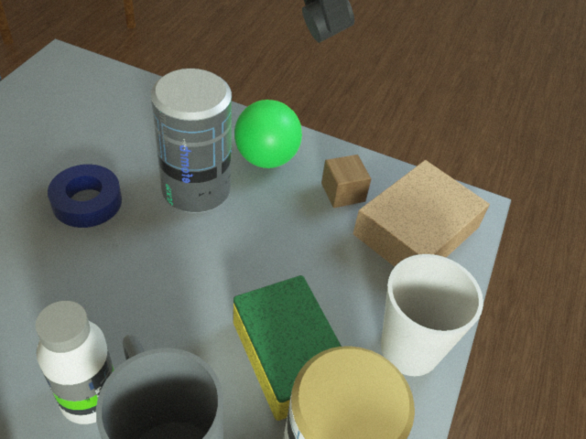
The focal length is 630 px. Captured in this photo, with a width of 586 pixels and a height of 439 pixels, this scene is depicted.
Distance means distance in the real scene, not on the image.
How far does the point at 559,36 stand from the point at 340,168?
2037mm

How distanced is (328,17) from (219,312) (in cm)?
27.3

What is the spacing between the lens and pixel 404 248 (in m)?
0.548

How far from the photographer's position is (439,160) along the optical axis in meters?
1.797

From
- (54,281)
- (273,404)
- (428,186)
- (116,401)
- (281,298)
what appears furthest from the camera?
(428,186)

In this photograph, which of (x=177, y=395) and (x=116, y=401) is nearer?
(x=116, y=401)

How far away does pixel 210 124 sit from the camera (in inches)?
20.30

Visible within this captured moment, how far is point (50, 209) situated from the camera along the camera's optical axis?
58.5cm

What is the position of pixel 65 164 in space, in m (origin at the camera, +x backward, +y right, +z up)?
(-0.624, -0.224, 0.055)

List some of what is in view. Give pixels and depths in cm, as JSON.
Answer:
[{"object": "box", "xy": [419, 216], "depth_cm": 56.8}, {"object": "ball", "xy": [267, 133], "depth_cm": 59.4}, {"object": "mug", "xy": [160, 396], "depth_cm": 42.5}, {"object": "bottle", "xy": [72, 358], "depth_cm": 39.7}]

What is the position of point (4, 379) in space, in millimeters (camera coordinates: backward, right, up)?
(-476, -216, -120)

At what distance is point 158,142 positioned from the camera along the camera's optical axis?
0.543m

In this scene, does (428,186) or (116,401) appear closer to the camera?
(116,401)

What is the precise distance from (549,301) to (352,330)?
1.136m

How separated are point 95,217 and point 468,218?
33.8 centimetres

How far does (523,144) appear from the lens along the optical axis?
73.86 inches

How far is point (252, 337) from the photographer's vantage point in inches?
18.56

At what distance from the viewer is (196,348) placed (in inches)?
19.84
